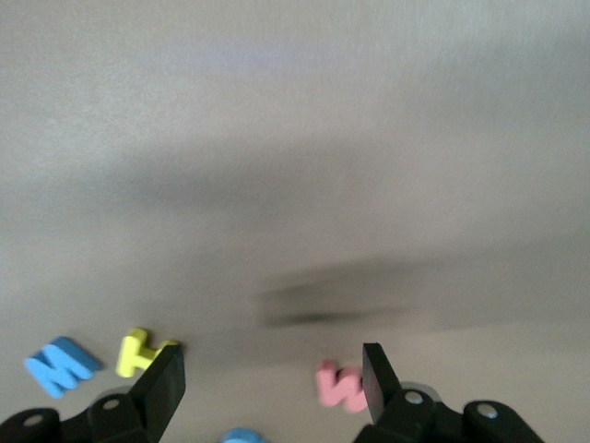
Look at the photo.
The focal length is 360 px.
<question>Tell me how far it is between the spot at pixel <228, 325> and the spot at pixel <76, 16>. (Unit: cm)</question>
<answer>Approximately 16.3 centimeters</answer>
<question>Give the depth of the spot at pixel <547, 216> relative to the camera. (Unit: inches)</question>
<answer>Approximately 6.2 inches</answer>
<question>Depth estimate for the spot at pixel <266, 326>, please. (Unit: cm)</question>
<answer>Approximately 19.5 centimeters</answer>
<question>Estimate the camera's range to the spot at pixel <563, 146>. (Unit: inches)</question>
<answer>Approximately 5.8 inches</answer>
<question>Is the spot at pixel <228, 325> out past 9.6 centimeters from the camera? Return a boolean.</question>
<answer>True</answer>
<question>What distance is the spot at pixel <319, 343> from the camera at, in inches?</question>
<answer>Approximately 7.7 inches</answer>
